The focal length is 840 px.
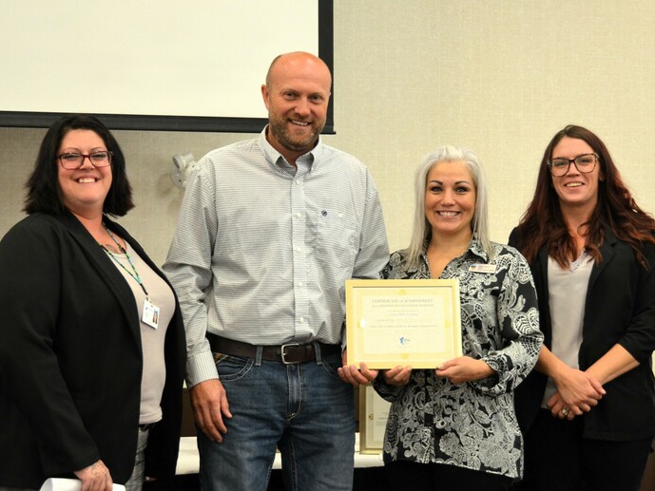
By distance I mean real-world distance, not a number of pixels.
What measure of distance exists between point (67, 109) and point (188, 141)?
578 mm

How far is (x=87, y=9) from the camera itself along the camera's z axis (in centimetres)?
325

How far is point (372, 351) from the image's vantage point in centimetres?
229

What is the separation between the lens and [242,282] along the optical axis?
7.60ft

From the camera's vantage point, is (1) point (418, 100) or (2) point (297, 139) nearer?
(2) point (297, 139)

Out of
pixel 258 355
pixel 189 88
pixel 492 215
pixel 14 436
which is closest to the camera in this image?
pixel 14 436

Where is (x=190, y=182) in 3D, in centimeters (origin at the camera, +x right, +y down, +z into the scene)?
(-39, -18, 239)

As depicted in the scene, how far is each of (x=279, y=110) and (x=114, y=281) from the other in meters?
0.68

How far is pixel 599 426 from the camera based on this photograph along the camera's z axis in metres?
2.50

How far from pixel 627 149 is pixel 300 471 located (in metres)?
2.56

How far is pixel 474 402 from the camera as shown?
7.35 ft

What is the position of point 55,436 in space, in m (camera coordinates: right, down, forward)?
(-0.61, 0.43, 1.86)

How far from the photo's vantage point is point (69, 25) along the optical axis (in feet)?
10.6

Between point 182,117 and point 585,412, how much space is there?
1865 millimetres

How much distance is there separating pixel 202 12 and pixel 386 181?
1.13 m

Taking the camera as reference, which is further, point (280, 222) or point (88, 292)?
point (280, 222)

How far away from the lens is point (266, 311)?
2283 millimetres

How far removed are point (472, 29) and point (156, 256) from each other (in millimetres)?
1802

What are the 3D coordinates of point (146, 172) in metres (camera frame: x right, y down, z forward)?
(-0.78, -0.32, 3.61)

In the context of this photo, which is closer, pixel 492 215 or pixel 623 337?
pixel 623 337

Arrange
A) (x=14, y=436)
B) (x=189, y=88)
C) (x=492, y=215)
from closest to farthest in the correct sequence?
(x=14, y=436)
(x=189, y=88)
(x=492, y=215)

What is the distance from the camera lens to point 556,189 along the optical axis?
2.68 m

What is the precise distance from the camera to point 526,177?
13.2 ft
